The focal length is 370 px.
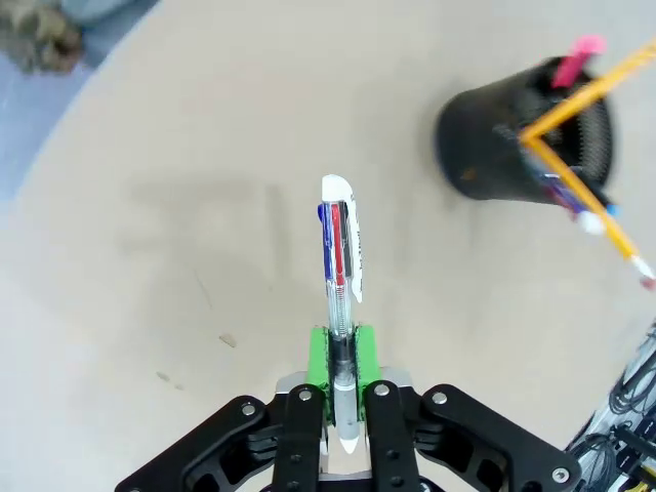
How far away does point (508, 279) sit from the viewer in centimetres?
27.8

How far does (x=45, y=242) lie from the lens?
0.690ft

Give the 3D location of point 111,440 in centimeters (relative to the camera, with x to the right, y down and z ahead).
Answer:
(-18.0, 15.8, 24.4)

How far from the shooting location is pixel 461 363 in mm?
285

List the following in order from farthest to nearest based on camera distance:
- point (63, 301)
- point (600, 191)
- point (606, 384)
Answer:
point (606, 384), point (63, 301), point (600, 191)

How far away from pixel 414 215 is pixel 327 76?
4.40 inches

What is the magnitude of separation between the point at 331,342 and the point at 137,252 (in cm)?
15.7

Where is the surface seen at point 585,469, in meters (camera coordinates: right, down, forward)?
(0.565, 0.479, 0.563)

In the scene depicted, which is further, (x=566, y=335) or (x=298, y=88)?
(x=566, y=335)

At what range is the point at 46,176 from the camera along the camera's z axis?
202 millimetres

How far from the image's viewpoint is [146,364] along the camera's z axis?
23.9 centimetres

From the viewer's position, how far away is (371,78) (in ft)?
0.751

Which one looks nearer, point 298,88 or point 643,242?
point 298,88

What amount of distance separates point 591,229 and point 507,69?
16.6cm

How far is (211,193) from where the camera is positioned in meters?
0.227

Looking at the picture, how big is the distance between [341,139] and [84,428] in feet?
1.006

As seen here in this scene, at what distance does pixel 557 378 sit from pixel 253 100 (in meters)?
0.373

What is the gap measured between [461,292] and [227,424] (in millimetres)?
223

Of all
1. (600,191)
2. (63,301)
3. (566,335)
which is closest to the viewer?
(600,191)

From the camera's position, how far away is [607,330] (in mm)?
317

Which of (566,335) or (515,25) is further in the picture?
(566,335)

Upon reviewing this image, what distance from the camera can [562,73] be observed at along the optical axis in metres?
0.148

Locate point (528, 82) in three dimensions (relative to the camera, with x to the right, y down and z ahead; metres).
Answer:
(0.104, -0.087, 0.159)
